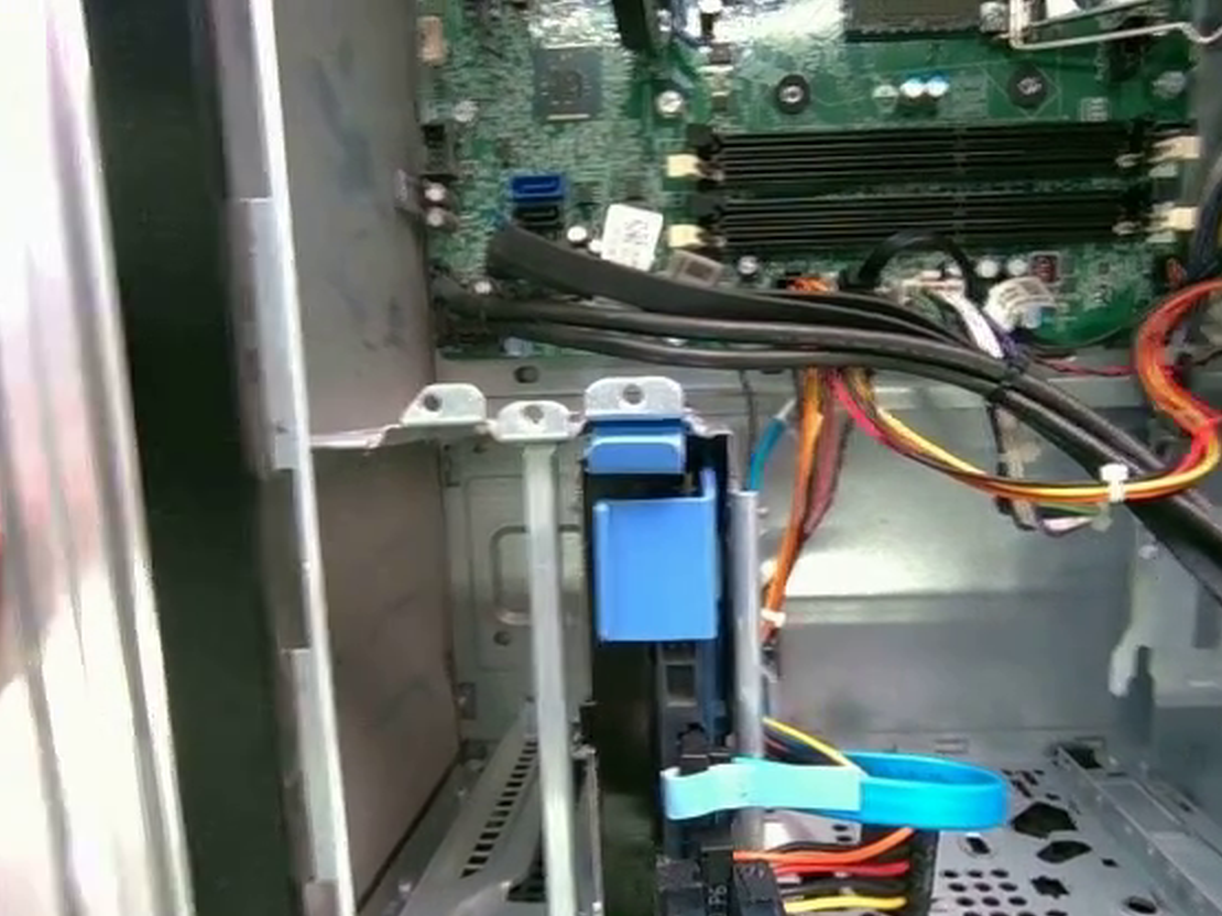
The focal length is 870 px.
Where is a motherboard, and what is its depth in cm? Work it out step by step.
Location: (762, 137)
Edge pixels: (421, 104), (1176, 186)
Span in the image = sqrt((1176 - 421)**2 + (186 - 104)**2) = 759 px
Physical span ~ 23.7 cm
Distance = focal length * physical span / span in the image = 870 * 23.7 / 759 = 27.2 cm
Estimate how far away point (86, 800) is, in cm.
34.7
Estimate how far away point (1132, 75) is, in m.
0.270
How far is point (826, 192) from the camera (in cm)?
27.7
